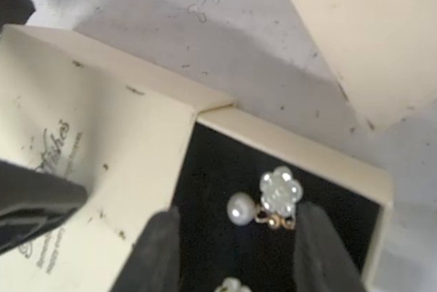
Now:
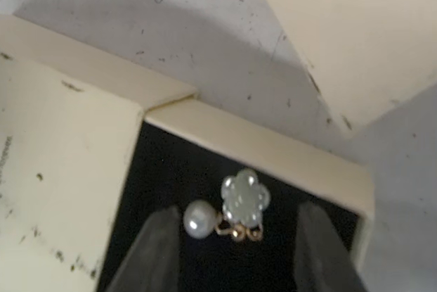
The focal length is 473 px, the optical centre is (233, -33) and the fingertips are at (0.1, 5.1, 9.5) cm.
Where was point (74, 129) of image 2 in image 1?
[136, 127]
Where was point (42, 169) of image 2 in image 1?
[108, 161]
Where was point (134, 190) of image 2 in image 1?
[187, 180]
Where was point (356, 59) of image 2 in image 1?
[378, 72]
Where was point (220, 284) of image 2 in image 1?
[256, 266]
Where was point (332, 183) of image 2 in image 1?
[357, 181]
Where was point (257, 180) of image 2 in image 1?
[292, 176]
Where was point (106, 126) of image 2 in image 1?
[164, 125]
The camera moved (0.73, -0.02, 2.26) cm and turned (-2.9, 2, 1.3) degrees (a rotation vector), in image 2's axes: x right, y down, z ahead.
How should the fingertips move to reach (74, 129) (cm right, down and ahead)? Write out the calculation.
Match in image 1: (136, 127)
Lens distortion: small
With the camera's turn undone = (136, 127) rotated by (2.9, -2, -1.3) degrees = (124, 104)
Disparity in x = 124 - 74 = 50 px
Pixels from centre = 124 - 233 = -109 px
Depth = (focal length * move right - pixels from centre * move ahead) / disparity = (473 * 0.73 - (-109) * 2.26) / 50 = (345.29 - (-246.34)) / 50 = 591.63 / 50 = 11.8 cm
Right of the camera ≈ -4.0 cm
Down from the camera ≈ 3.8 cm
Offset = (right, down, depth) - fingertips = (-4.0, 3.8, 11.8) - (0.1, 5.1, 9.5) = (-4.1, -1.3, 2.3) cm
Is that point where the fingertips would close? no
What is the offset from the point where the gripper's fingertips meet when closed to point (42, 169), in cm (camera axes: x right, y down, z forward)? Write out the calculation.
Match in image 1: (108, 161)
Lens distortion: small
With the camera's turn undone = (108, 161) rotated by (2.9, -2, -1.3) degrees = (97, 138)
Disparity in x = 97 - 42 = 55 px
Pixels from centre = 97 - 233 = -136 px
Depth = (focal length * move right - pixels from centre * move ahead) / disparity = (473 * 0.73 - (-136) * 2.26) / 55 = (345.29 - (-307.36)) / 55 = 652.65 / 55 = 11.9 cm
Right of the camera ≈ -4.8 cm
Down from the camera ≈ 4.7 cm
Offset = (right, down, depth) - fingertips = (-4.8, 4.7, 11.9) - (0.1, 5.1, 9.5) = (-4.9, -0.4, 2.4) cm
Is that point where the fingertips would close? no
